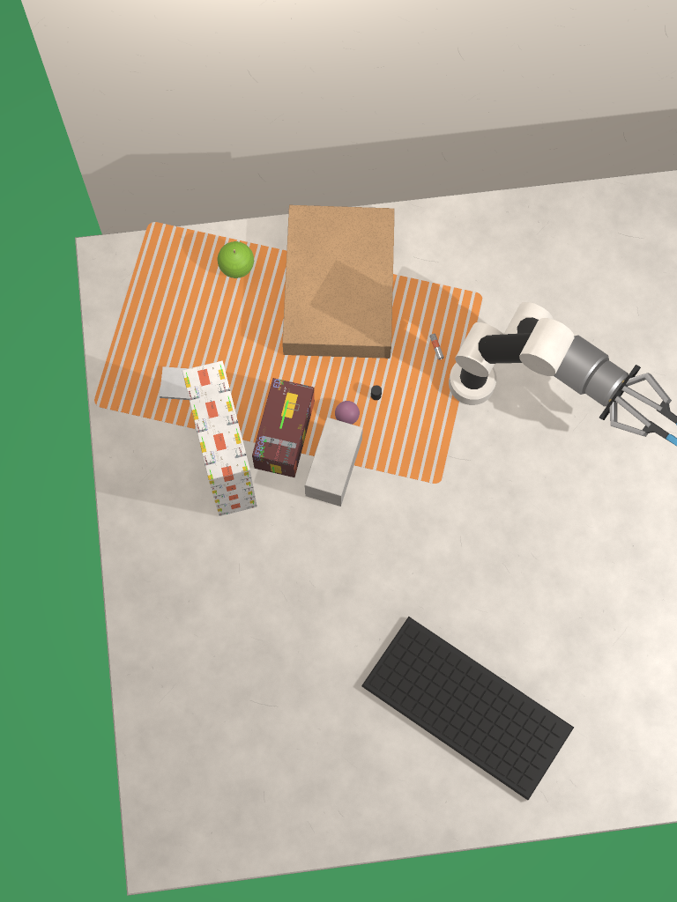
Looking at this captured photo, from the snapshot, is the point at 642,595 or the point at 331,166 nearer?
the point at 642,595

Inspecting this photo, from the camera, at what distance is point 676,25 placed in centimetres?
247.7

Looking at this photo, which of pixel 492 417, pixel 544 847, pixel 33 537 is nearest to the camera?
pixel 492 417

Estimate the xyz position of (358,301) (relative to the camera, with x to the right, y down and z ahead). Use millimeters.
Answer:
(32, -243, 2317)

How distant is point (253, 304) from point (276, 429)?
10.14 inches

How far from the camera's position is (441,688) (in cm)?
216.9

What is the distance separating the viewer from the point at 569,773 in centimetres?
214.6

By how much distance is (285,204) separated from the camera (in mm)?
2929

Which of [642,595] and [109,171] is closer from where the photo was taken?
[642,595]

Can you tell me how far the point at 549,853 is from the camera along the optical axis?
291.4 centimetres

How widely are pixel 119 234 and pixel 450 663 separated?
910 millimetres

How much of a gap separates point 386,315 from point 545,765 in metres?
0.750

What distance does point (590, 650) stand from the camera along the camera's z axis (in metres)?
2.202

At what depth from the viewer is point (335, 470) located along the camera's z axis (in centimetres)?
222.0

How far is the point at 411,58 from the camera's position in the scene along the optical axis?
247.1 centimetres

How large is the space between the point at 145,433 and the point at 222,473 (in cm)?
28.2

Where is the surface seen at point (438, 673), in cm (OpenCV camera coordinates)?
(15.3, 34.0, 217.3)
